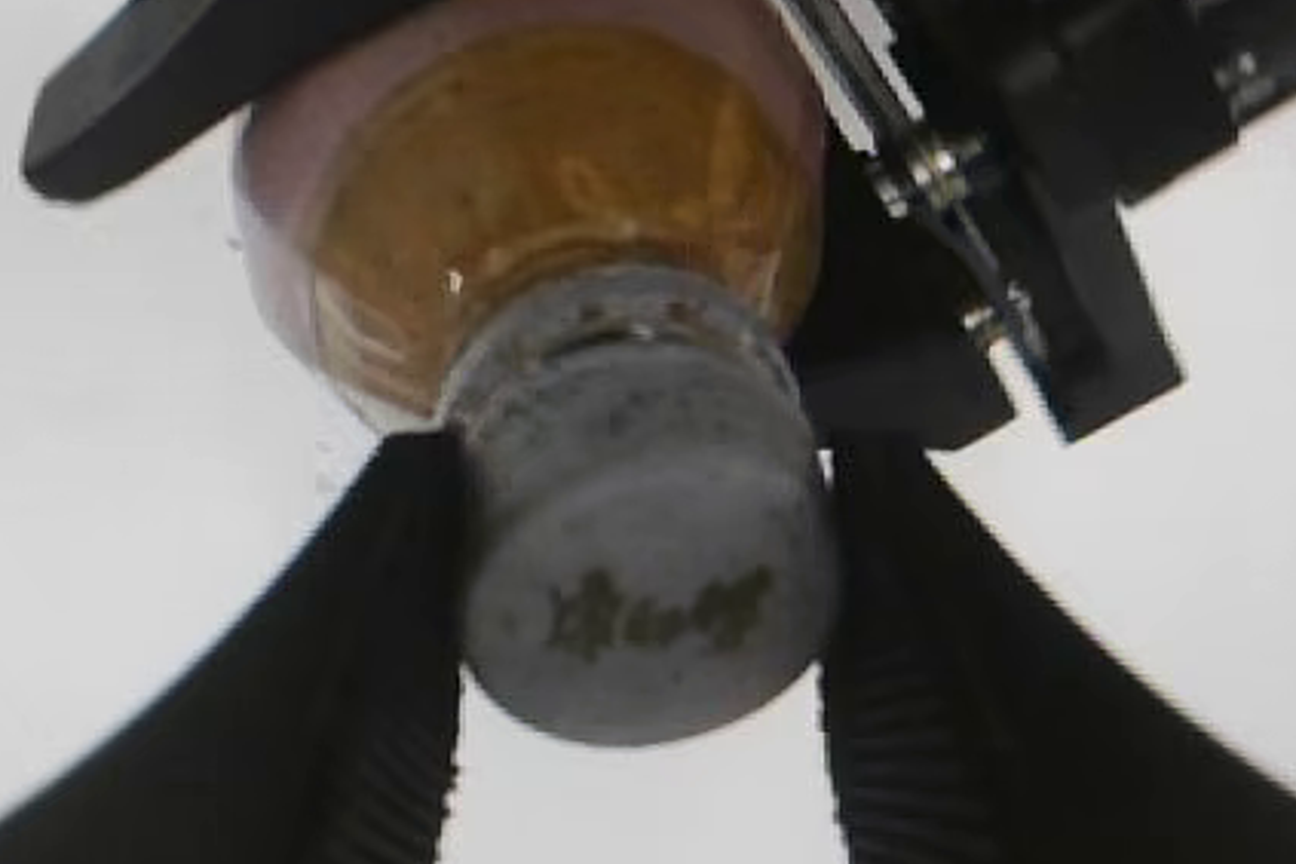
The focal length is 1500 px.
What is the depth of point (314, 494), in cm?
35.6
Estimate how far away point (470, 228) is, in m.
0.128
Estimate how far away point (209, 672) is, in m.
0.084
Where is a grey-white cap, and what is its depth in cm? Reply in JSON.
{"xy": [648, 595], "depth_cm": 10.3}
